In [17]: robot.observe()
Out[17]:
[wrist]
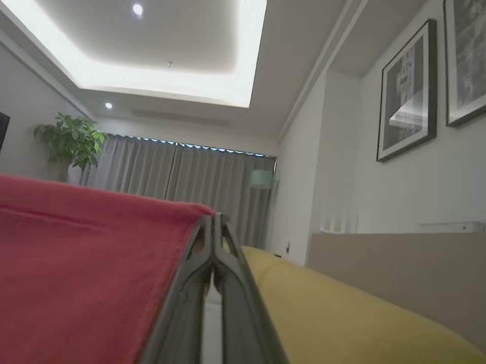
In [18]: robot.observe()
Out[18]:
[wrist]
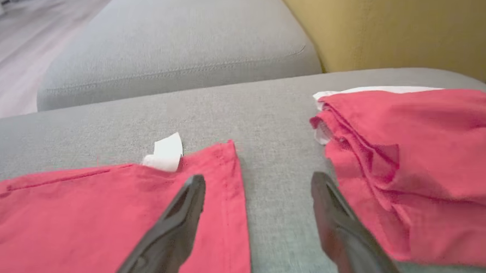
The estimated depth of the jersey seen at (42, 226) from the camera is 0.18 meters.
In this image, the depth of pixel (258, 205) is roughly 0.18 meters.
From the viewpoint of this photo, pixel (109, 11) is 0.75 meters away.
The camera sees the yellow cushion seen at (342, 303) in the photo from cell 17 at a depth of 0.64 meters.
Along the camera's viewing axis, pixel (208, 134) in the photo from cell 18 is 0.25 meters out.
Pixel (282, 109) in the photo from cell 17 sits 3.09 meters from the camera.
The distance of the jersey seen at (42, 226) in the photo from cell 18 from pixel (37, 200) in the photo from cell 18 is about 0.03 meters.
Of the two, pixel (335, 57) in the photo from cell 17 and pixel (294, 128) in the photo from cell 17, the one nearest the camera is pixel (335, 57) in the photo from cell 17.
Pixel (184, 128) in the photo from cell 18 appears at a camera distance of 0.27 meters.
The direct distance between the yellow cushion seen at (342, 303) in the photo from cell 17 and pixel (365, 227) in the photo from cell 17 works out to 1.07 meters.
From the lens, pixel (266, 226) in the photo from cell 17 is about 3.66 meters away.
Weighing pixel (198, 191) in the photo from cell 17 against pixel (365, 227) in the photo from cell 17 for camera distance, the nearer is pixel (365, 227) in the photo from cell 17.
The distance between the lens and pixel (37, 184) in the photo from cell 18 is 0.21 meters.
